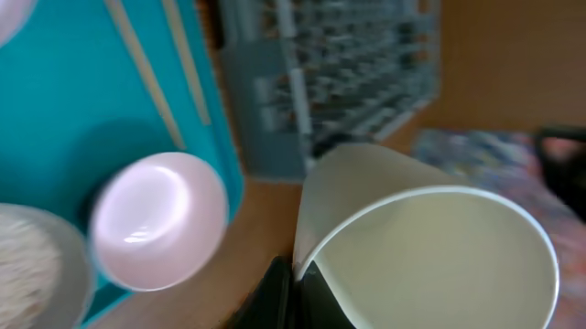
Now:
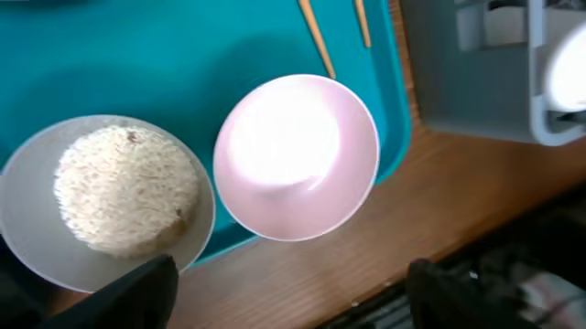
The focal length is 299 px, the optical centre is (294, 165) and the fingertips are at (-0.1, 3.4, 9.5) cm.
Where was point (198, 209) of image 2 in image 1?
[61, 284]
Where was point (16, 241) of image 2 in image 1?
out of view
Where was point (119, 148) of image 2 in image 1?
out of view
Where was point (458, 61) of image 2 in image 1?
[268, 138]
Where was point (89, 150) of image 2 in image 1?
out of view
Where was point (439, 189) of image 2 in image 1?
[265, 224]
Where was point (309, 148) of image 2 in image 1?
[168, 205]
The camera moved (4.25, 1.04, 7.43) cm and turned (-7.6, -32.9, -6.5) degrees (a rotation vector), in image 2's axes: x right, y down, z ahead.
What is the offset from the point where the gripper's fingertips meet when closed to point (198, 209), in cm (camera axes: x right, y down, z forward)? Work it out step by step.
Match in image 1: (61, 284)
Lens distortion: small
Without the rotation = (61, 284) rotated by (7.6, 32.9, 6.5) degrees = (264, 208)
Shift in x = 264 − 198 = 66 px
Pixels from centre = 264 − 294 = -30 px
Depth = (focal length × move right − pixels from centre × move ahead) / shift = (299 × 4.25 − (-30) × 7.43) / 66 = (1270.75 − (-222.9)) / 66 = 1493.65 / 66 = 22.6 cm
Right of the camera = (x − centre x) × depth / focal length = (198 − 294) × 22.6 / 299 = -7.3 cm
Down from the camera = (y − centre y) × depth / focal length = (209 − 165) × 22.6 / 299 = 3.3 cm
From the fingertips = (right, down, depth) − fingertips = (-7.3, 3.3, 22.6) − (-0.1, 3.4, 9.5) = (-7.2, -0.1, 13.1) cm
Is that point where the fingertips would close? no
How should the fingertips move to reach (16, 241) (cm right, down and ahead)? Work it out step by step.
Match in image 1: out of view, so can't triangulate
Depth by eye ≈ 17.4 cm
Right of the camera ≈ -16.4 cm
Down from the camera ≈ 4.5 cm
From the fingertips = (right, down, depth) − fingertips = (-16.4, 4.5, 17.4) − (-0.1, 3.4, 9.5) = (-16.3, 1.1, 7.9) cm
Is that point where the fingertips would close? no
